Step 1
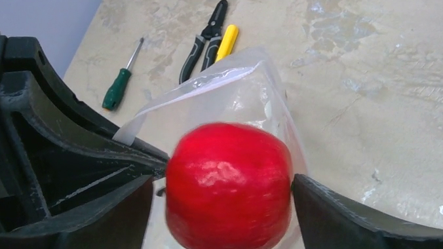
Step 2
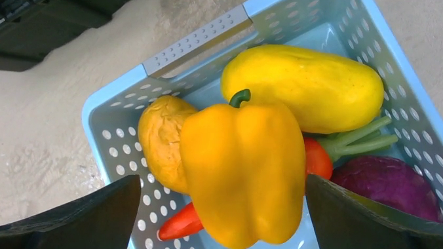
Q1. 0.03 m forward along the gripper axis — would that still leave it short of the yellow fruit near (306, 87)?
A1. Yes

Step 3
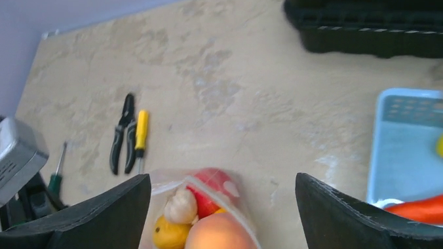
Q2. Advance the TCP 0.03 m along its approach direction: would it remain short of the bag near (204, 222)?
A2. Yes

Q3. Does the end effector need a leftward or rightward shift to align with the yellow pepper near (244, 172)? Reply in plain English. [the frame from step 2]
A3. I'm going with right.

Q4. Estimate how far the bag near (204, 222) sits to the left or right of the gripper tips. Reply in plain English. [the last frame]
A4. Estimate: 0.018 m to the left.

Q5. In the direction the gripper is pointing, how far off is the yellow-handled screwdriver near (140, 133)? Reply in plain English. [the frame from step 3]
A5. 0.300 m along the approach axis.

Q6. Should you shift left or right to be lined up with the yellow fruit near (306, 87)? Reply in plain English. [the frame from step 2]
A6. From what I can see, right.

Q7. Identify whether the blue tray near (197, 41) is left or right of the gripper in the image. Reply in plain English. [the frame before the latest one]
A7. It's left for the blue tray near (197, 41).

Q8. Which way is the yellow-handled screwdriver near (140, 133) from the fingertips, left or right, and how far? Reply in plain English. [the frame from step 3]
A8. 0.159 m to the left, roughly.

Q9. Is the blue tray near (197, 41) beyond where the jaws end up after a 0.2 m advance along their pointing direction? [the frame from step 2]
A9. No

